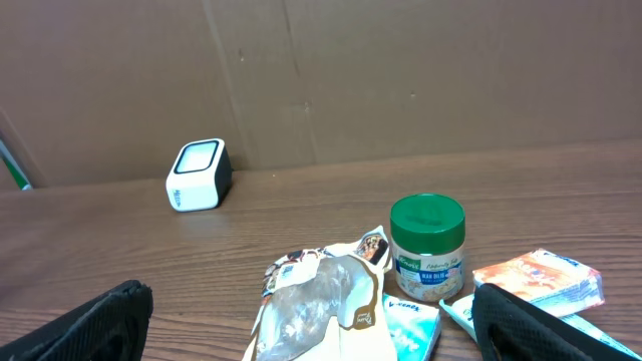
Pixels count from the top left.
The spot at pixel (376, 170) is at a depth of 22.6 inches.
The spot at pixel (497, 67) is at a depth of 20.3 inches.
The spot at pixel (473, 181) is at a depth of 19.1 inches.
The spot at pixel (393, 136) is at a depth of 23.6 inches.
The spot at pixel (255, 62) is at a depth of 23.3 inches.
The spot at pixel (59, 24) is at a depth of 25.3 inches.
